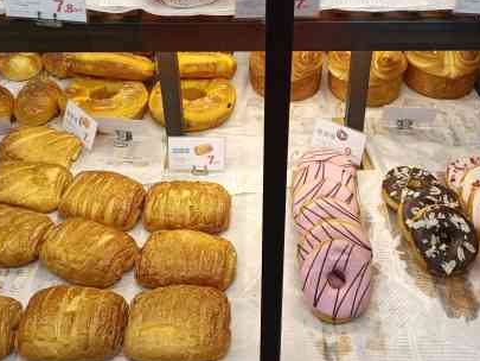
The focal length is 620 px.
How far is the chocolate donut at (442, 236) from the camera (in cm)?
79.3
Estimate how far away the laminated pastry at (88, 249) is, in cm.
75.9
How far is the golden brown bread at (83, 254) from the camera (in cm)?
75.9
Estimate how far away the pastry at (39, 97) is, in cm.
106.7
